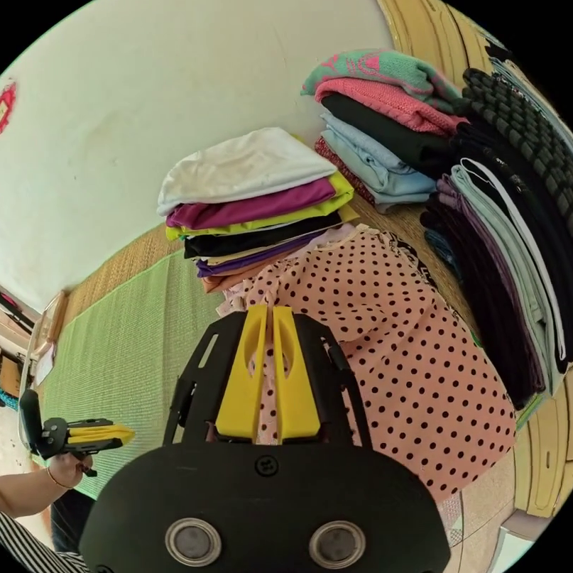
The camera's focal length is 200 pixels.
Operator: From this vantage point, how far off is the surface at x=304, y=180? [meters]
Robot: 0.288m
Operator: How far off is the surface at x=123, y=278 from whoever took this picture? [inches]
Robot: 24.0in
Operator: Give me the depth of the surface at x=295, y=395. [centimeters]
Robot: 6.6cm
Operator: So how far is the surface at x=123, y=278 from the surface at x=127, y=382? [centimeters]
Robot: 44.4cm
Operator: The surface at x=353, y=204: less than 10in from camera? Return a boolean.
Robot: false
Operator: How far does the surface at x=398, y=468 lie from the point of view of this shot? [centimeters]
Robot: 3.7cm
